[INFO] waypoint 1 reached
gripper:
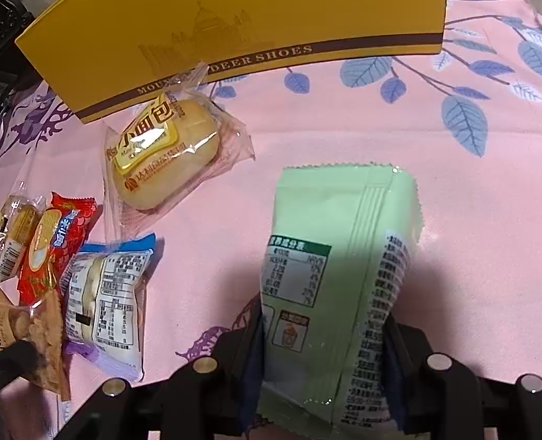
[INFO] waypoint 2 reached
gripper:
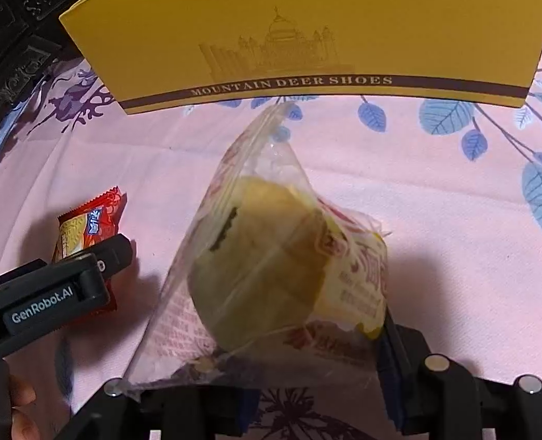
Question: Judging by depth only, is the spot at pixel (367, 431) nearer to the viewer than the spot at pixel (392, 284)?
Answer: Yes

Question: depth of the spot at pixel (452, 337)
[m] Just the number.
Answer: 0.109

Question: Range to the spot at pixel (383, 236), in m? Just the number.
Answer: 0.140

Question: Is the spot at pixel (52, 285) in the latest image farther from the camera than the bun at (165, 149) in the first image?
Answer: No

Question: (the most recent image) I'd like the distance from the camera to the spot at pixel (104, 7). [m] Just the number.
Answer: 0.159

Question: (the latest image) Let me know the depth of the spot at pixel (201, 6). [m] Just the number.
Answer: 0.154

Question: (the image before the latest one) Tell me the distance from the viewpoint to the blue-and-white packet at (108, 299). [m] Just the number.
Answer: 0.146

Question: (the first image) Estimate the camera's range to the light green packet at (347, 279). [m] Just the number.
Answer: 0.097

